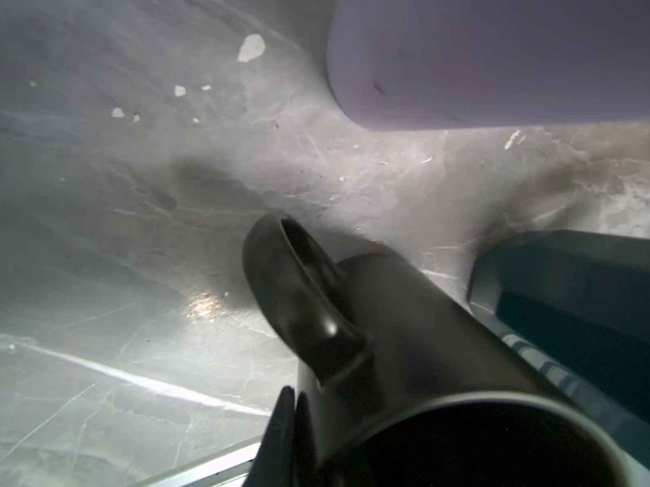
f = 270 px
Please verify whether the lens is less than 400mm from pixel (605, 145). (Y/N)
Y.

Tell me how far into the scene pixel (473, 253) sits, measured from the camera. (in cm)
17.4cm.

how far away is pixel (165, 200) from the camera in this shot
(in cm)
12.4cm.

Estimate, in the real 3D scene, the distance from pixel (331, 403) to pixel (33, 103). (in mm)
153mm.

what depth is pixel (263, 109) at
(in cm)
12.6cm.

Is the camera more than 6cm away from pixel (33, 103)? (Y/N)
Y.

